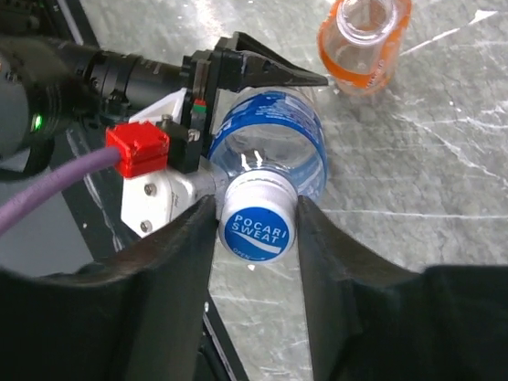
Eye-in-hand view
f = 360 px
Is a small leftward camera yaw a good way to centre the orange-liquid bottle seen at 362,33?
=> no
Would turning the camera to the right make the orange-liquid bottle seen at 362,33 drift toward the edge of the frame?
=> no
